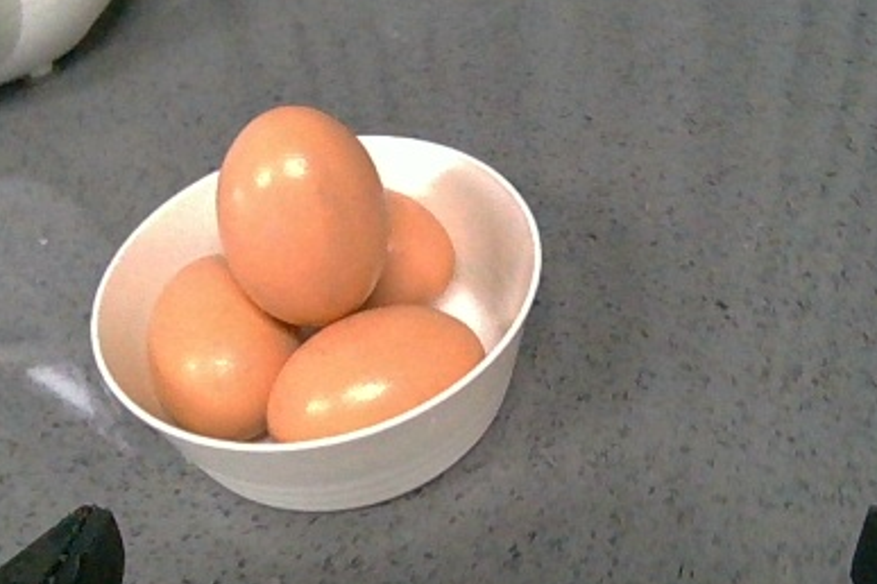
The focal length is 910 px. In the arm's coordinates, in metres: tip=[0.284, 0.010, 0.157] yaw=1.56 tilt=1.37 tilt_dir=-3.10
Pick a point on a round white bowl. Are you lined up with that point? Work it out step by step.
Round white bowl: pixel (329, 444)
Spot straight below the gripper: below the image
Offset right in the image ≈ -0.036 m
Offset up in the image ≈ 0.068 m
Image right, in the arm's axes = (cos(yaw), sin(yaw)) = (cos(1.56), sin(1.56)) = (0.011, 1.000)
Image up, in the arm's axes = (-sin(yaw), cos(yaw)) = (-1.000, 0.011)
Move = offset right × image right + offset up × image up = -0.036 × (0.011, 1.000) + 0.068 × (-1.000, 0.011) = (-0.068, -0.035) m
New position = tip + move = (0.284, 0.010) + (-0.068, -0.035) = (0.216, -0.025) m
Length of the move = √((-0.068)² + (-0.035)²) = 0.076 m
Lined up (within 0.02 m)? 0.076 ≥ 0.02, so no
